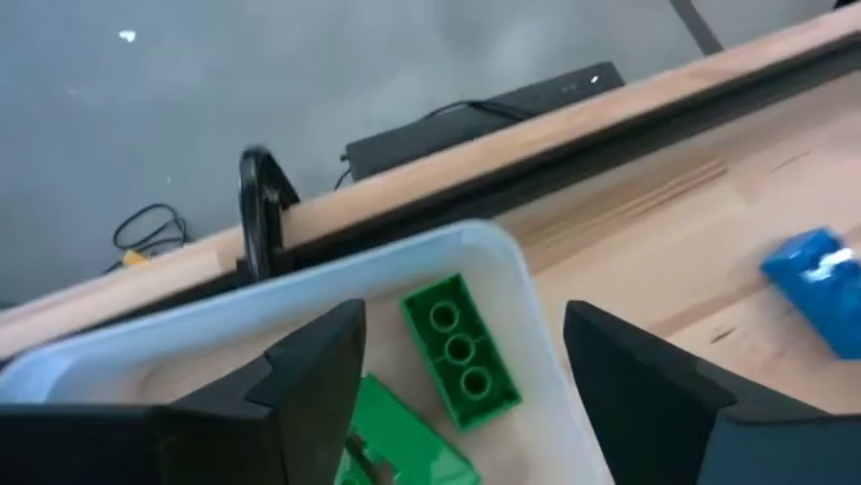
Would a 50 mm advance of the TCP along its approach vector fall short of the blue block at (811, 267)? Yes
My camera shows the green block at (450, 330); should I move up or down in this frame to point straight at it? down
lateral delta fingertips to the blue block at (811, 267)
Answer in millimeters. Count right as positive. 188
Along the gripper's forward direction, how far do the fingertips have left to the green block at (450, 330) in millimeters? 82
